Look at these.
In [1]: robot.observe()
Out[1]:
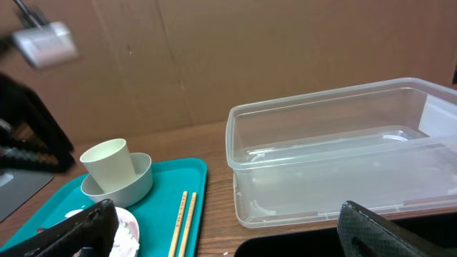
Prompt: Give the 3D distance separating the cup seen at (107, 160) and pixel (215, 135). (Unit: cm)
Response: 26.6

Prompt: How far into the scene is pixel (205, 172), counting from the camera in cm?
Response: 41.5

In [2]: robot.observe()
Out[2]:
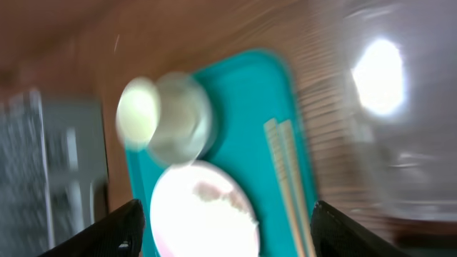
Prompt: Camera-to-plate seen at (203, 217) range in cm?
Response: 34.1

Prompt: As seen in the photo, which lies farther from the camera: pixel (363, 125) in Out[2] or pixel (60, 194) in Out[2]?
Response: pixel (60, 194) in Out[2]

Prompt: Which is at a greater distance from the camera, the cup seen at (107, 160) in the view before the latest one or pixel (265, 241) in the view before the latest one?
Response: cup seen at (107, 160) in the view before the latest one

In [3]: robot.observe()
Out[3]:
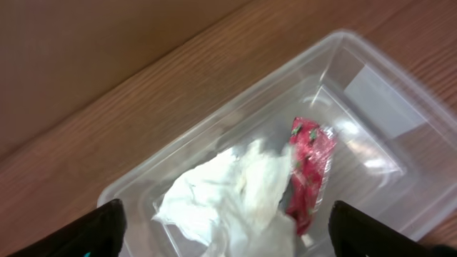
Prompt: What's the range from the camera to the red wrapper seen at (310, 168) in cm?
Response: 29.1

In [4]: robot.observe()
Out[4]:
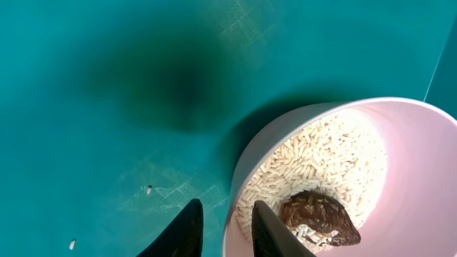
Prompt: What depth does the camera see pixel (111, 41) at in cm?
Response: 11.4

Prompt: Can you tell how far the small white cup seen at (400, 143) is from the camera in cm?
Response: 12.7

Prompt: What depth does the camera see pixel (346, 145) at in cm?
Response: 13.2

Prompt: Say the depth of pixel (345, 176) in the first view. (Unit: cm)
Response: 27.9

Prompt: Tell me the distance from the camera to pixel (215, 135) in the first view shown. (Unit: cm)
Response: 57.6

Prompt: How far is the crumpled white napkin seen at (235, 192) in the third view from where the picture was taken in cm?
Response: 29.1

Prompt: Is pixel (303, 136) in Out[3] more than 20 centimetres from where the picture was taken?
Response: Yes.

